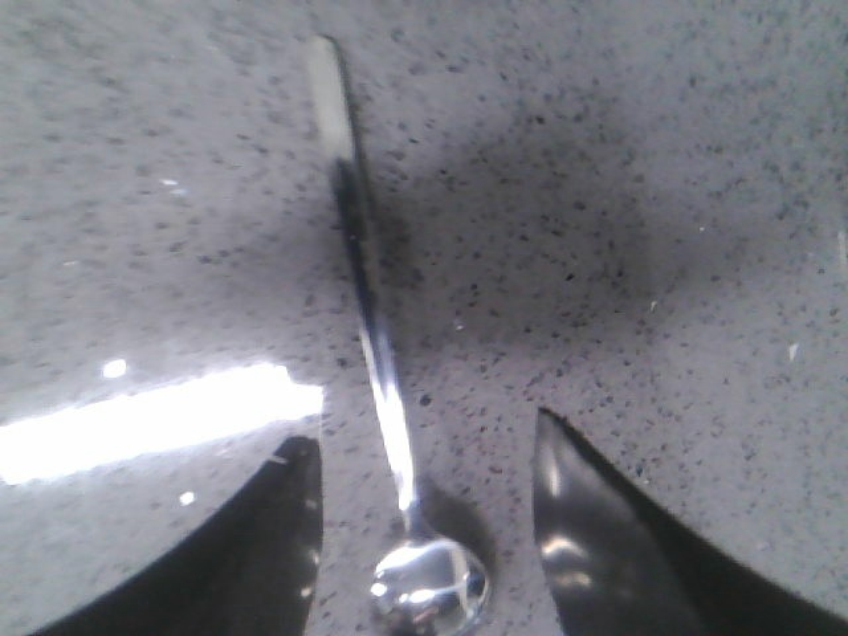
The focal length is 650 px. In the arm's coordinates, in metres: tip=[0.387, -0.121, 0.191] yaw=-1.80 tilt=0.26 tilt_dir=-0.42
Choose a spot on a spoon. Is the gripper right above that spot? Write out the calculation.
Spoon: pixel (431, 582)
Where the gripper would land: (421, 384)
Offset right in the image ≈ 0.001 m
Offset up in the image ≈ -0.061 m
Image right, in the arm's axes = (cos(yaw), sin(yaw)) = (cos(-1.80), sin(-1.80)) = (-0.227, -0.974)
Image up, in the arm's axes = (-sin(yaw), cos(yaw)) = (0.974, -0.227)
Move = offset right · image right + offset up · image up = 0.001 · (-0.227, -0.974) + (-0.061) · (0.974, -0.227) = (-0.060, 0.013) m
Goal = tip + move = (0.387, -0.121) + (-0.060, 0.013) = (0.327, -0.108) m
Distance to move = √((-0.060)² + 0.013²) = 0.061 m
Lined up (within 0.02 m)? 0.061 ≥ 0.02, so no
